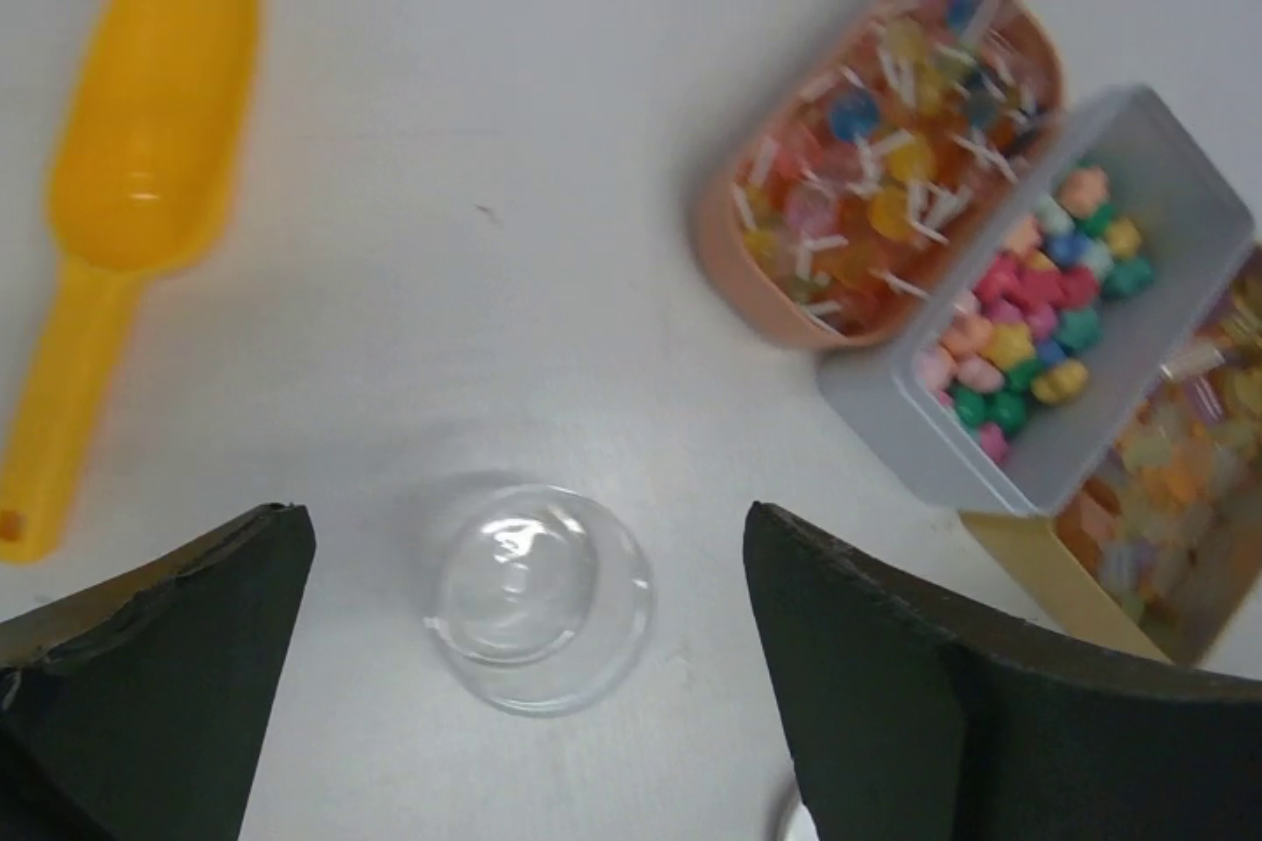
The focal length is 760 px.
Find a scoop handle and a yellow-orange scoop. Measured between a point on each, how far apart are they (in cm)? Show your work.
Scoop handle: pixel (93, 310), depth ≈ 25.9 cm
Yellow-orange scoop: pixel (139, 188), depth ≈ 27.1 cm
Difference across the image ≈ 4.7 cm
Depth difference = 27.1 − 25.9 = 1.2 cm
Total distance = √(difference across the image² + depth difference²) = √(4.7² + 1.2²) = 4.9 cm
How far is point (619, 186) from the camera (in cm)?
34.6
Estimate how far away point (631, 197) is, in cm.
34.8
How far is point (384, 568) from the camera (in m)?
0.318
